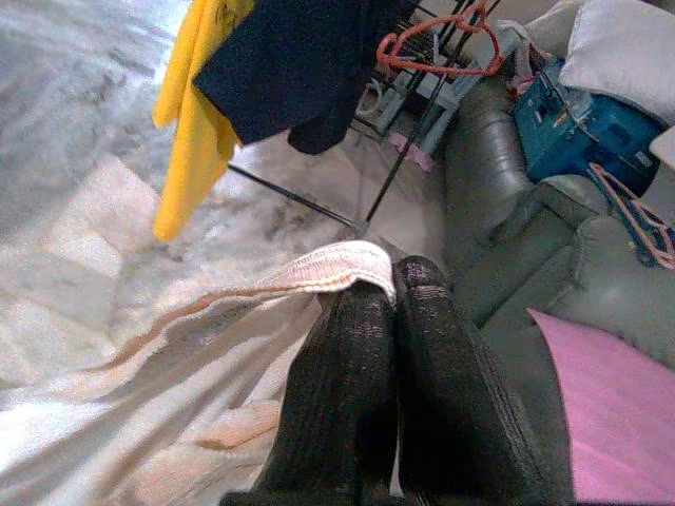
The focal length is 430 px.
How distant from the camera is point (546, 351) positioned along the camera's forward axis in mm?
699

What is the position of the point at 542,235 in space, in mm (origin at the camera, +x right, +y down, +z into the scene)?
(458, -25, 951)

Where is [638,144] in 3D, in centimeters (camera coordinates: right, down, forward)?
(72.5, -24.6, 102.3)

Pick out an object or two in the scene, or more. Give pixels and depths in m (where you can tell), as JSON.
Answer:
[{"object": "red hanger", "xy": [439, 47]}, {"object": "pink hanger", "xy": [633, 216]}, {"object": "blue box", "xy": [574, 132], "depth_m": 1.048}]

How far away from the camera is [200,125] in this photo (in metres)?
0.738

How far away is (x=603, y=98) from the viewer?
103.0cm

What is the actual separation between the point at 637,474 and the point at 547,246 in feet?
1.486

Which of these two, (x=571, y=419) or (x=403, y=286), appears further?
(x=571, y=419)

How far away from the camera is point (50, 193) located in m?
0.971

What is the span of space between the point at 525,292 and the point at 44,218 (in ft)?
3.462

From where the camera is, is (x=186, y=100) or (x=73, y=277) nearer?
(x=186, y=100)

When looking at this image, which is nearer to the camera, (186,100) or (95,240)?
(186,100)

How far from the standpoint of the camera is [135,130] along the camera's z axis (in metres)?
1.220

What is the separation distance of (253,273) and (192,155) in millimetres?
377

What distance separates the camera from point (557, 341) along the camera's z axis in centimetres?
71.9

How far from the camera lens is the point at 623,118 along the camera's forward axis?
1019mm

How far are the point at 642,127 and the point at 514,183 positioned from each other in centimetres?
31.9

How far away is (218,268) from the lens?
1030 mm
